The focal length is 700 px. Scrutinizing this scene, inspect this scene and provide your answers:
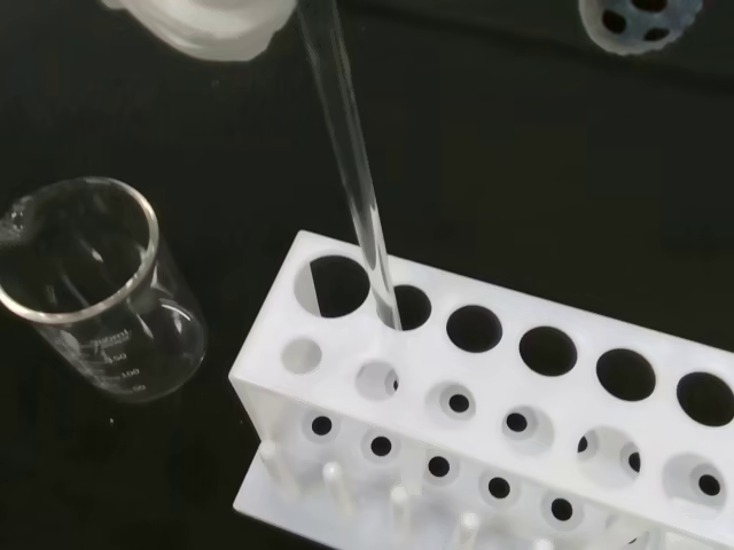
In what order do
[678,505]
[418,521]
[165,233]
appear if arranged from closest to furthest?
[678,505]
[418,521]
[165,233]

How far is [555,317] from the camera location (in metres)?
0.273

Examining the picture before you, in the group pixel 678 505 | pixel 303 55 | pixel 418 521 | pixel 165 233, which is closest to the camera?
pixel 678 505

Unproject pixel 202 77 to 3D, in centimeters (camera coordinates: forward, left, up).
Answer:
(46.7, 11.1, 13.2)

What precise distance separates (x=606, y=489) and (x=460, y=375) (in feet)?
0.205

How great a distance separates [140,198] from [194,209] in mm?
121

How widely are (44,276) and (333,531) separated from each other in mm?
173

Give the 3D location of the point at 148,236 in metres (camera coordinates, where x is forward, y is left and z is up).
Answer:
(0.310, 0.098, 0.018)

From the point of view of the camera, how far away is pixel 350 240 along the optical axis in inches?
15.69

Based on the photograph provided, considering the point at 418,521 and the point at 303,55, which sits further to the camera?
the point at 303,55

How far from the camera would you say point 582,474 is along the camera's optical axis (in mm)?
243

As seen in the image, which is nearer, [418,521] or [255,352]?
[255,352]

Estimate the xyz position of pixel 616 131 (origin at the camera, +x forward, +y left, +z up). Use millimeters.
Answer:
(429, -150, 89)

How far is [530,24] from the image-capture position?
47.9 centimetres

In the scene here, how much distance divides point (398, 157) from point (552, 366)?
15.8 cm

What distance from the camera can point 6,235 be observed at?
0.299m

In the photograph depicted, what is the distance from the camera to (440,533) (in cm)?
31.3

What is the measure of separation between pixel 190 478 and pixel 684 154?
33.0cm

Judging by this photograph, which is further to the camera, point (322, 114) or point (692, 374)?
point (322, 114)

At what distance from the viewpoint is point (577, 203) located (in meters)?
0.404

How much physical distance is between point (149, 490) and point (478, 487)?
15.4 centimetres

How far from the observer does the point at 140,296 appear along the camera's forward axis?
284 mm

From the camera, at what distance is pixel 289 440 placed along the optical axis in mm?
331
